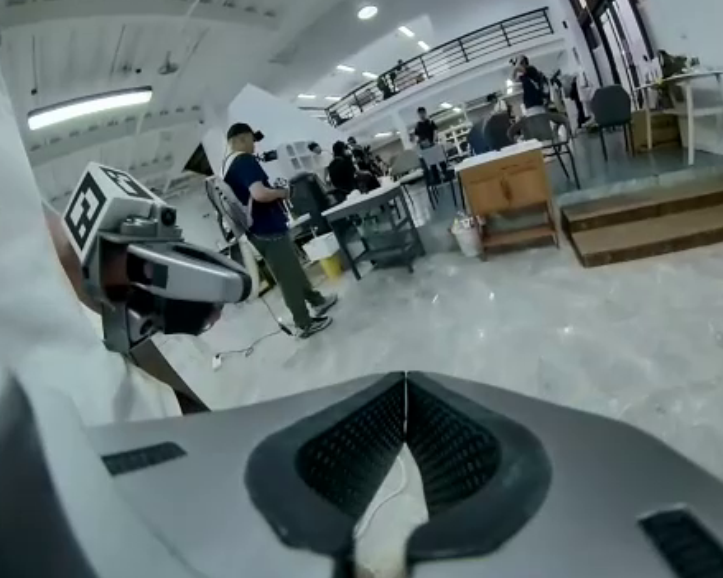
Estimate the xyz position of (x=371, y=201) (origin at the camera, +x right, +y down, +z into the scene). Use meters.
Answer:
(0.075, -0.781, 2.140)

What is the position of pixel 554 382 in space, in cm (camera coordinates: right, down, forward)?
(73.2, 40.1, 78.7)

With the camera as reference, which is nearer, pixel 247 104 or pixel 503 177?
pixel 503 177

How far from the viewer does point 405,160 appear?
293.1 centimetres

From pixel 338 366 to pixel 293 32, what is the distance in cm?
347.6

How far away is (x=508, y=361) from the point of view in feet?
3.269

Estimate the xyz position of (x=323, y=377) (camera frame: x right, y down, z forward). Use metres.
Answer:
(-0.236, 0.544, 1.528)

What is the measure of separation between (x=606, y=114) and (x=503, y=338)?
9.319 feet

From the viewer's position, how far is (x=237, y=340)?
266.4 centimetres

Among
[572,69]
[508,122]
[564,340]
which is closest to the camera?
[564,340]

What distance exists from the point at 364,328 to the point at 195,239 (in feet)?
18.641

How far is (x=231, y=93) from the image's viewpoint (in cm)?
281.5

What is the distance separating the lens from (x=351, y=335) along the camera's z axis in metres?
1.823

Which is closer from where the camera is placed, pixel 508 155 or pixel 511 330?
pixel 511 330

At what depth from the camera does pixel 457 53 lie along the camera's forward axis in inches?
172.03

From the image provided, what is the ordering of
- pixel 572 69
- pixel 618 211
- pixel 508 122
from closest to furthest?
pixel 618 211
pixel 508 122
pixel 572 69

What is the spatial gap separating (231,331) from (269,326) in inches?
29.01

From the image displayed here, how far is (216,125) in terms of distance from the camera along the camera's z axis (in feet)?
10.459

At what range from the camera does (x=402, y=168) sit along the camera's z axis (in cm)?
294.2

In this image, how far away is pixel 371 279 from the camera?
262.3 cm

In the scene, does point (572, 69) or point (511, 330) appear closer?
point (511, 330)

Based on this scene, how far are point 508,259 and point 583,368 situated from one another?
1128 mm

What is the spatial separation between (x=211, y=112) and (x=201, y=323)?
4478 millimetres
